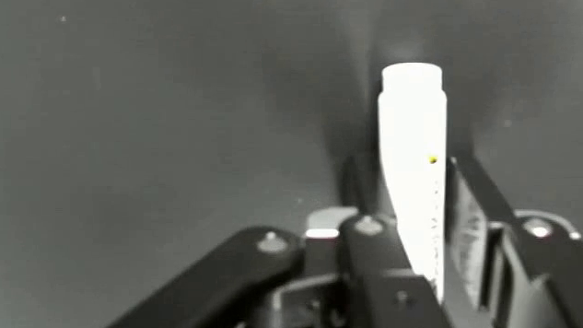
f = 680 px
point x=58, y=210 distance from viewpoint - 18.6 cm
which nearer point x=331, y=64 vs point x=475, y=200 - point x=475, y=200
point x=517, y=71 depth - 16.5 cm
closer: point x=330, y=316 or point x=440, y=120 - point x=330, y=316
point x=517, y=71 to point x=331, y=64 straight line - 4.6 cm
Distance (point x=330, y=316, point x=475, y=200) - 4.3 cm
